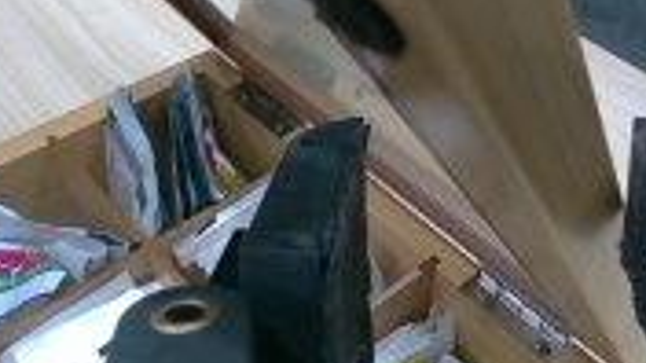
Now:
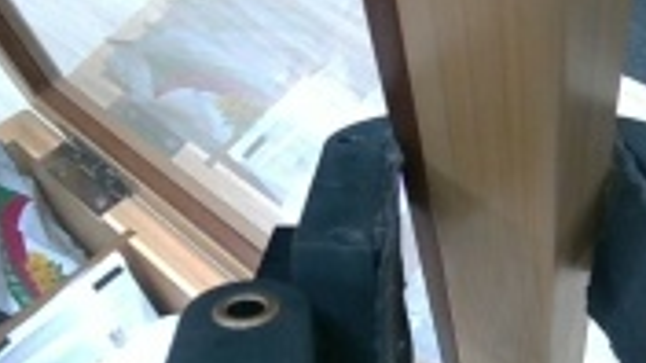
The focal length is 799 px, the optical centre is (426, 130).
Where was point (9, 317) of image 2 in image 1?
[214, 202]
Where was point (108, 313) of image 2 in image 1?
hidden
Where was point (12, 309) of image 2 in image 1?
[218, 197]
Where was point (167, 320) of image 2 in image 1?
hidden
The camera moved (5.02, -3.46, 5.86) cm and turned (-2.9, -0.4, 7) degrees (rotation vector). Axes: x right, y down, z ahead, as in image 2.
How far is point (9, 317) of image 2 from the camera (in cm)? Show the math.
Match in image 1: (214, 202)
Lens distortion: small
With the camera's turn undone = (214, 202) rotated by (2.9, 0.4, -7) degrees = (229, 186)
Parallax in x = 229 − 9 = 220 px
Pixels from centre = 229 − 426 = -197 px
Depth = (focal length × move right − pixels from centre × move ahead) / parallax = (799 × 5.02 − (-197) × 5.86) / 220 = (4010.98 − (-1154.42)) / 220 = 5165.4 / 220 = 23.5 cm
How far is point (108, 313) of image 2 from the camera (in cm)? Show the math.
Match in image 1: hidden, so can't triangulate
Estimated depth ≈ 24.5 cm
